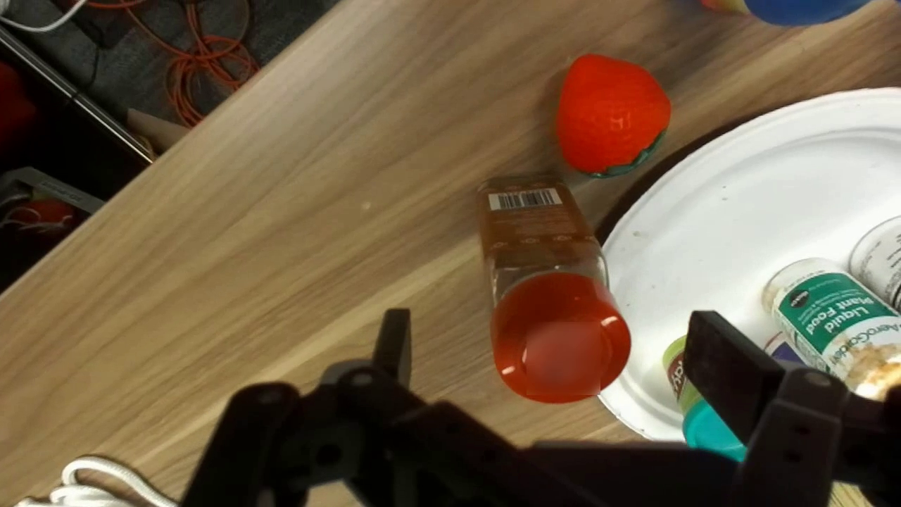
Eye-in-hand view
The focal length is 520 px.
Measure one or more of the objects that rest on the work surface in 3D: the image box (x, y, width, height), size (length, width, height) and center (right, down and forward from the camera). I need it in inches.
1. bottle with red cap: [478, 175, 153, 228], [1.6, 1.6, 4.3], [1.4, 0.1, 8.2] in
2. red plastic strawberry: [557, 54, 114, 123], [1.6, 1.6, 1.7], [2.4, -2.3, 8.3] in

